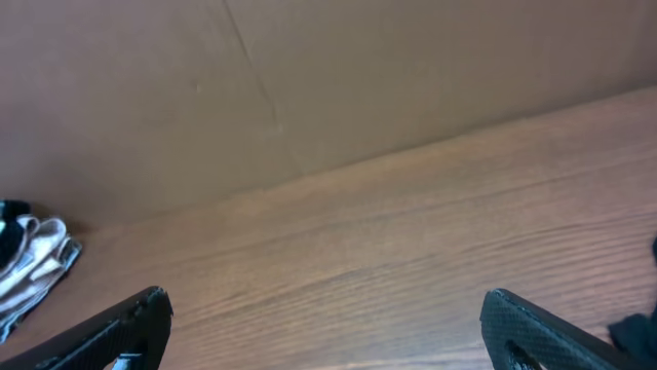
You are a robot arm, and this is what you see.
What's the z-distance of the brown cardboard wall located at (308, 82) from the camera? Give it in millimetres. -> 545mm
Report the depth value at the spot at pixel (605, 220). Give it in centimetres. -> 38.0cm
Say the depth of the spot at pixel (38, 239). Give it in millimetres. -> 634mm
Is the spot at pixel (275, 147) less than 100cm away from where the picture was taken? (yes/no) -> Yes
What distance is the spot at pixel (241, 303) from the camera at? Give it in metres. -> 0.449m
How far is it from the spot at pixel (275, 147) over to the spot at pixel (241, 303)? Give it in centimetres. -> 28.6cm
